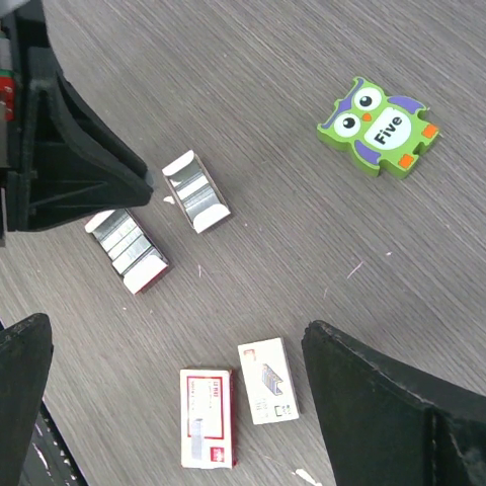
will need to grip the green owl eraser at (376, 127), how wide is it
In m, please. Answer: 0.067
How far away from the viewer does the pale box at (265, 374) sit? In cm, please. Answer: 30.6
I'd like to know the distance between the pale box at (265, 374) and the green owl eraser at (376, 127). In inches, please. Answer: 7.4
